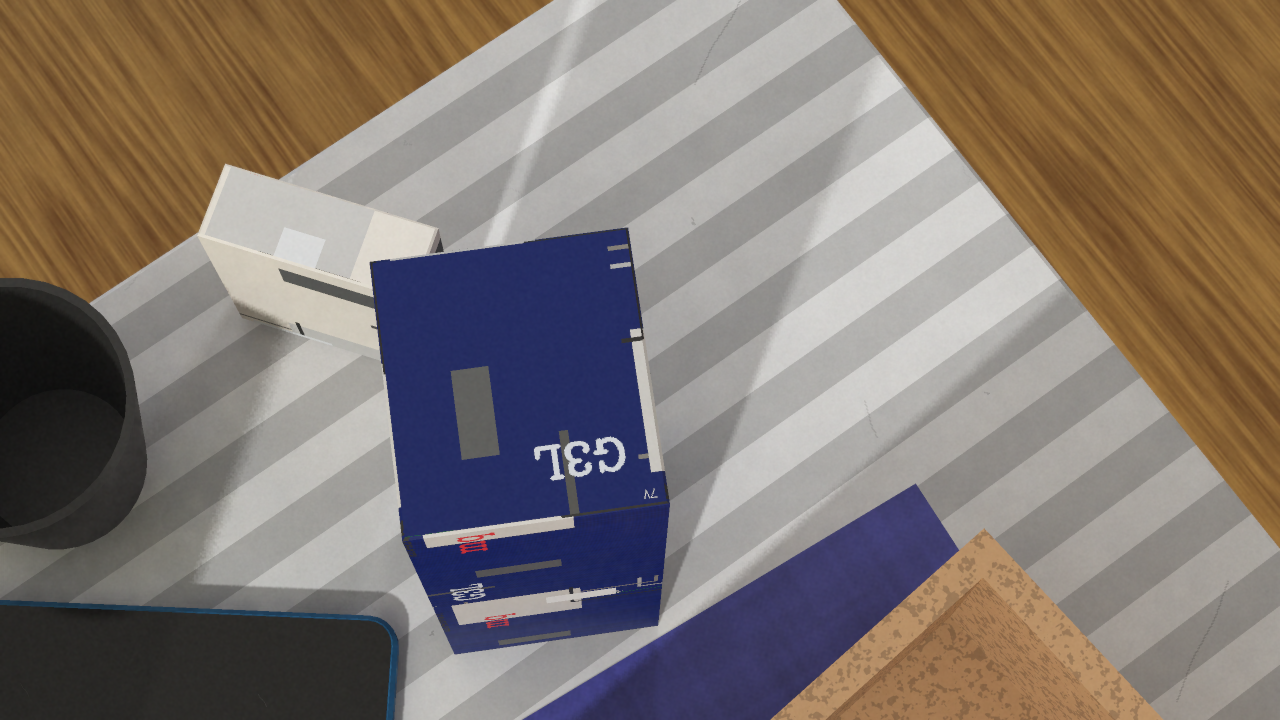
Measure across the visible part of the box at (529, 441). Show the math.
Real size ≈ 6.9 cm
Endpoints: (393, 460), (657, 425)
Size in the image = √((657 - 393)² + (460 - 425)²) = 266 px
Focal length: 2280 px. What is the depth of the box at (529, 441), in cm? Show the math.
Distance from the camera = focal length × real size / size in the image = 2280 × 6.9 / 266 = 59.1 cm
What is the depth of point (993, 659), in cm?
76.1
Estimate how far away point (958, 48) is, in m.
1.72
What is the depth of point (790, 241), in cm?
80.8
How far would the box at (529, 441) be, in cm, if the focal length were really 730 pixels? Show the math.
Distance from the camera = focal length × real size / size in the image = 730 × 6.9 / 266 = 18.9 cm
